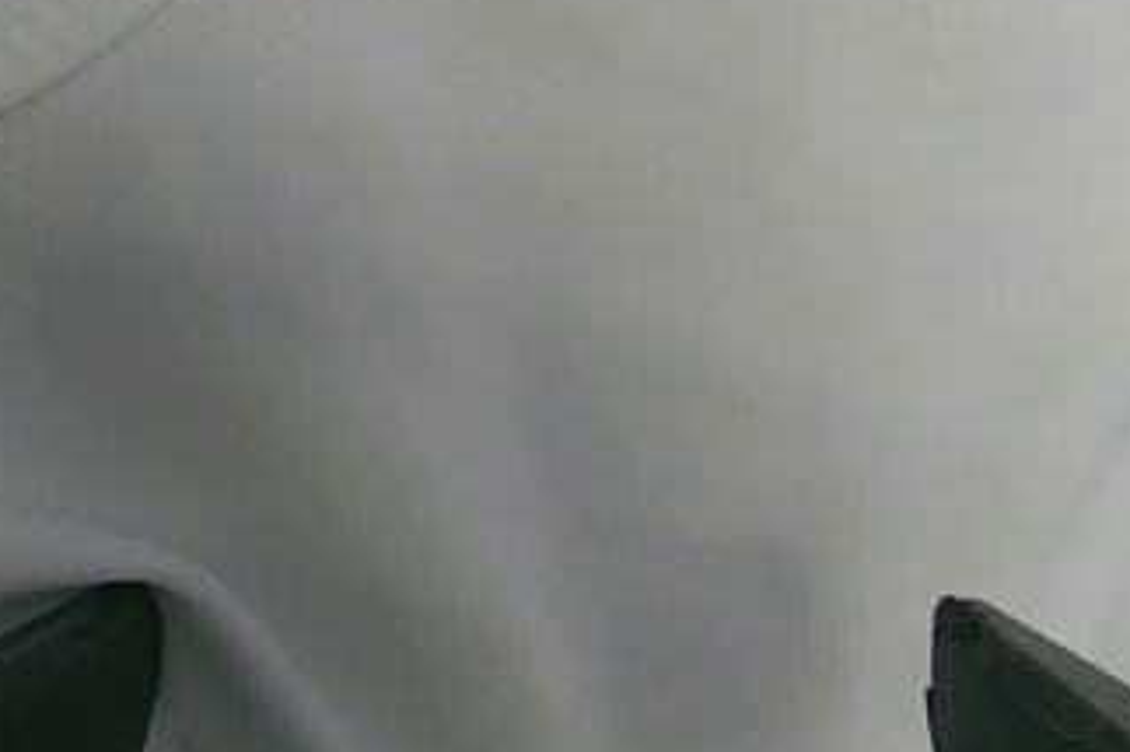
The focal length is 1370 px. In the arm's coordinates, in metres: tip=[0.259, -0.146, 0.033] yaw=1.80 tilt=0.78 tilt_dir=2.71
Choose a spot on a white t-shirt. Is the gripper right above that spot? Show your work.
White t-shirt: pixel (596, 162)
Spot straight below the gripper: (434, 550)
Gap right in the picture ≈ 0.022 m
Gap up in the picture ≈ 0.046 m
Picture right, in the arm's axes = (cos(yaw), sin(yaw)) = (cos(1.80), sin(1.80)) = (-0.227, 0.974)
Picture up, in the arm's axes = (-sin(yaw), cos(yaw)) = (-0.974, -0.227)
Move = gap right × picture right + gap up × picture up = 0.022 × (-0.227, 0.974) + 0.046 × (-0.974, -0.227) = (-0.050, 0.011) m
Target = tip + move = (0.259, -0.146) + (-0.050, 0.011) = (0.209, -0.135) m
Distance to move = √((-0.050)² + 0.011²) = 0.051 m
Lined up (within 0.02 m)? 0.051 ≥ 0.02, so no
